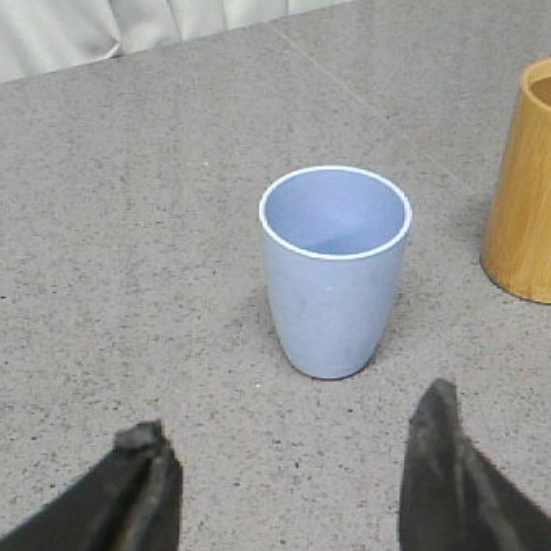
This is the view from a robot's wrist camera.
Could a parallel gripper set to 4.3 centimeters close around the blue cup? No.
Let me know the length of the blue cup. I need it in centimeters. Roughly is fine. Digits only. 12
